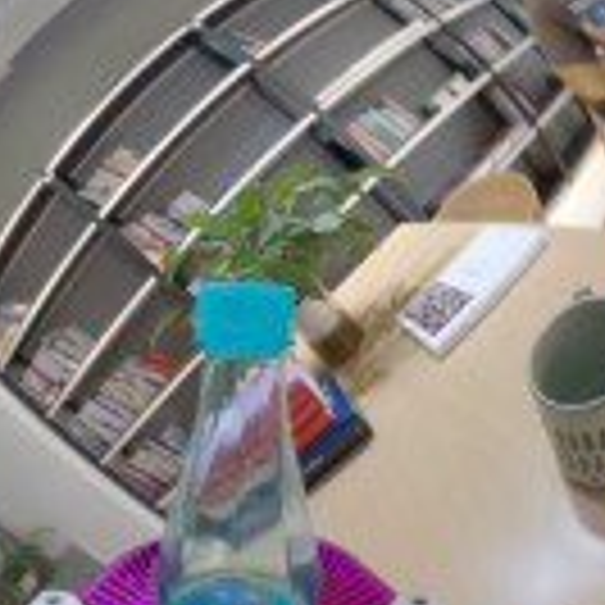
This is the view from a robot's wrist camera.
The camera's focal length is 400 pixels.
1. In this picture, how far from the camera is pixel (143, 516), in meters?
Estimated at 1.9 m.
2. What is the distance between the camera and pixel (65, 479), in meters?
About 1.8 m from the camera.
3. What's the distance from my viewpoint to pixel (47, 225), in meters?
Maybe 1.9 m.
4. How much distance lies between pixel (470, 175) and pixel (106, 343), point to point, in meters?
roughly 2.1 m
